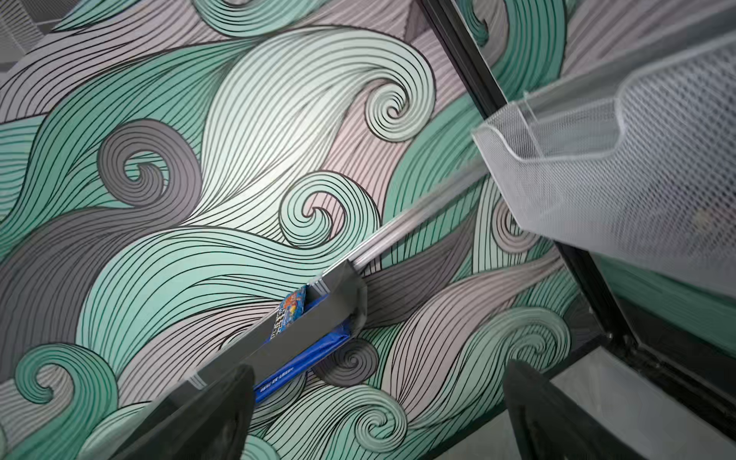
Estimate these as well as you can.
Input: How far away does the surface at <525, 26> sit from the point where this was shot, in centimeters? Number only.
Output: 35.5
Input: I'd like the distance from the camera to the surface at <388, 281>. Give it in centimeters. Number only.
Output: 50.1
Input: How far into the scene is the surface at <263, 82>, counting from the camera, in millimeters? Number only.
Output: 442
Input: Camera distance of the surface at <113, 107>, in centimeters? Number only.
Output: 44.1
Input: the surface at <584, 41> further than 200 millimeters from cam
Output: yes
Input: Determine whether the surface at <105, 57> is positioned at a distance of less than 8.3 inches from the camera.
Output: no
